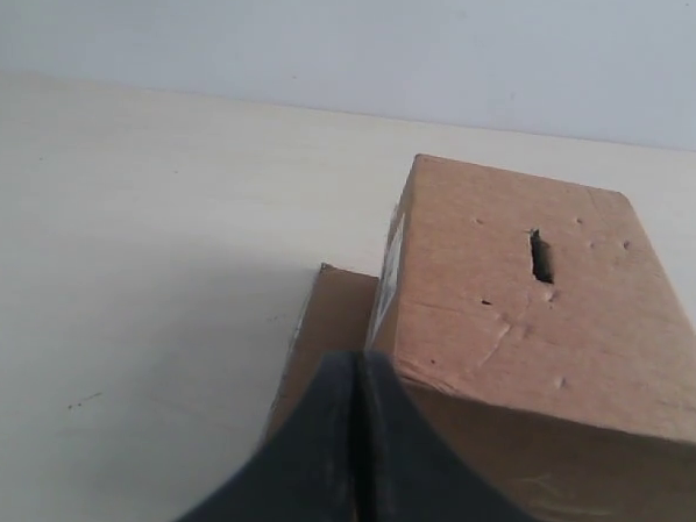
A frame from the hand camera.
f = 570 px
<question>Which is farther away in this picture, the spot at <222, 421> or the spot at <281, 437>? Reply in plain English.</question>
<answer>The more distant is the spot at <222, 421>.</answer>
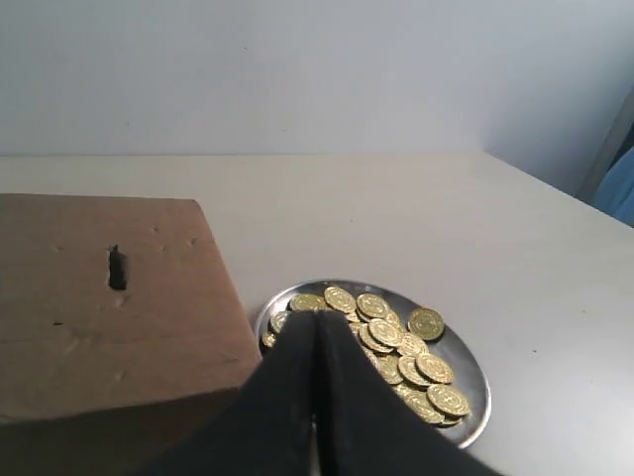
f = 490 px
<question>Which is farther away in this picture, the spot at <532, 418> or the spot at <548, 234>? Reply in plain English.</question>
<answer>The more distant is the spot at <548, 234>.</answer>
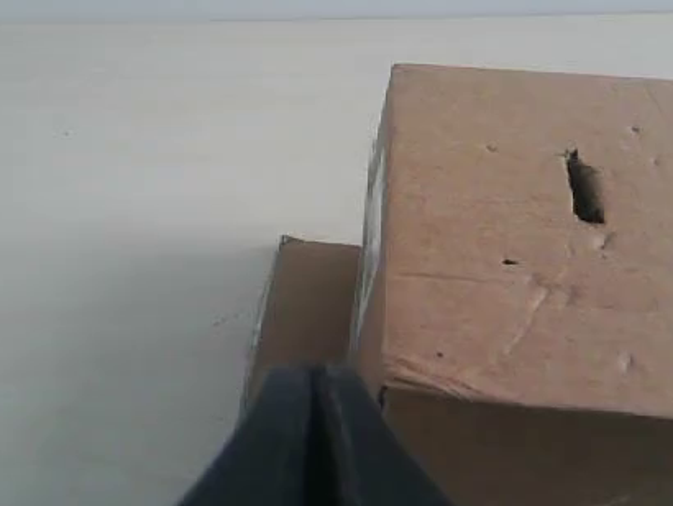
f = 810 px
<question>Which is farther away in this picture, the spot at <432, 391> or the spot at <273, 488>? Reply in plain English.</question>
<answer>The more distant is the spot at <432, 391>.</answer>
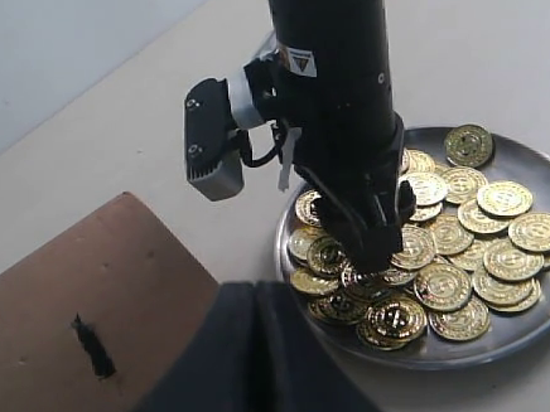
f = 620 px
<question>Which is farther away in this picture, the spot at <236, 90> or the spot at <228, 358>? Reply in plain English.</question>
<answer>The more distant is the spot at <236, 90>.</answer>
